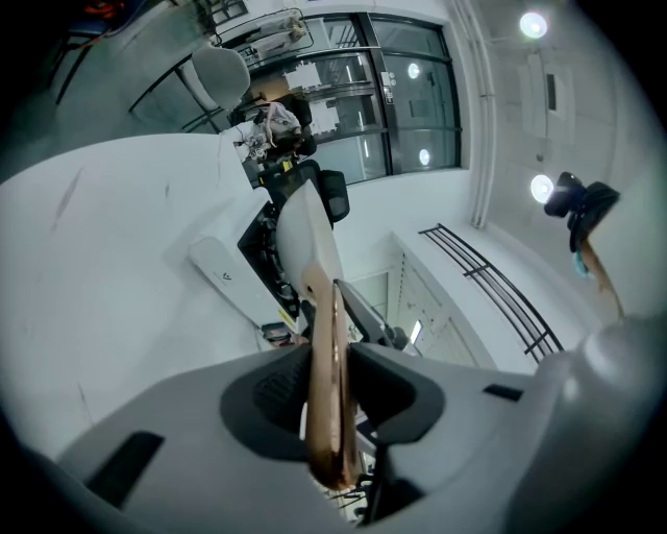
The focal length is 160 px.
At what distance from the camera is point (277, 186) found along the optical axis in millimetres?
849

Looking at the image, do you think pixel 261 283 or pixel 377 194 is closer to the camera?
pixel 261 283

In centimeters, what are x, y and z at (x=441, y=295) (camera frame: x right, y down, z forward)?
(164.6, 43.1, 207.4)

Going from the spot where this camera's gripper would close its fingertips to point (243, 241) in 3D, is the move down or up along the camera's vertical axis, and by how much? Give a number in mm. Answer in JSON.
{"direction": "up", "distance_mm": 91}

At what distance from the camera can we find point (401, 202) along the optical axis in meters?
2.904

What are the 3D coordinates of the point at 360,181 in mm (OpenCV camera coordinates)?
(540, -1633, 2778)

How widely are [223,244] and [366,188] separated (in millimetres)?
2988

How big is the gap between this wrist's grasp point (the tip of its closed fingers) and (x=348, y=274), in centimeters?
377.6

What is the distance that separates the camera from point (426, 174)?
101.78 inches

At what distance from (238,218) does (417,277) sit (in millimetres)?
3542

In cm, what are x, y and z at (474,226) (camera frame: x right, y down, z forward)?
(352.0, -99.4, 303.6)

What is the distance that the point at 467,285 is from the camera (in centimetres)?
187.4

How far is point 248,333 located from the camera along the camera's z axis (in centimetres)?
27.1

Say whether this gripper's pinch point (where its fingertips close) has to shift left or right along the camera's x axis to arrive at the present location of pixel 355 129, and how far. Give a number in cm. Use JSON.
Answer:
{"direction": "right", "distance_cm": 41.6}

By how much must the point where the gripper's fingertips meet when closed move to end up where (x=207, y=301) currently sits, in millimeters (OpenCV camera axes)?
(-195, -1, 90)

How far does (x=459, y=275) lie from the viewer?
6.672 ft

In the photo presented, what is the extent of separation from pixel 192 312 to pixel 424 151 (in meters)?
4.004

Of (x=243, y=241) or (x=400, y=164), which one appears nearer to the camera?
(x=243, y=241)

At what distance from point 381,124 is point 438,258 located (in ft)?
8.512

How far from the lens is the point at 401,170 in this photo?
108.52 inches

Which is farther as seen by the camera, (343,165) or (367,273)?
(367,273)

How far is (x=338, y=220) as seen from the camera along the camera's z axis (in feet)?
3.449

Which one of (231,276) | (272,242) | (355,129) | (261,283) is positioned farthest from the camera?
(355,129)

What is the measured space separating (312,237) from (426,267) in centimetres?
262.4

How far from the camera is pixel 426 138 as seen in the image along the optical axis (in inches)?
93.36

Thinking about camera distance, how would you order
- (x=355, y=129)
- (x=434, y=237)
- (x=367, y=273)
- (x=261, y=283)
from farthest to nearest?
(x=367, y=273) > (x=434, y=237) > (x=355, y=129) > (x=261, y=283)

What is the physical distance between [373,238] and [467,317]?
2308mm
